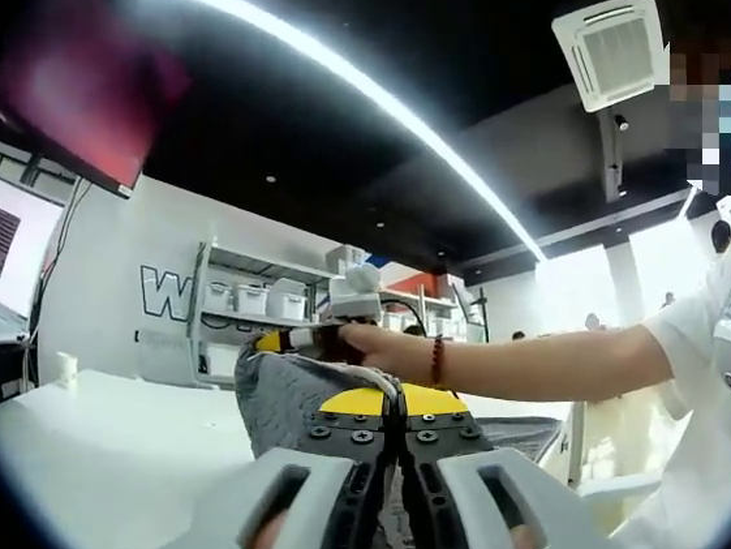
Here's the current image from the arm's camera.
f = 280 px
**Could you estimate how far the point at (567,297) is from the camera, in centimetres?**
463.9 centimetres

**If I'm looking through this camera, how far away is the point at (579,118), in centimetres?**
190.0 centimetres

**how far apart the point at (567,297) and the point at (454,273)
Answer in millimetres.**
2601 millimetres

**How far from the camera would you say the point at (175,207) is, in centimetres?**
240.4 centimetres

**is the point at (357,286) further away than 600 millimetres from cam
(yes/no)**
no

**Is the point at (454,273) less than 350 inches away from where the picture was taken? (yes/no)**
yes

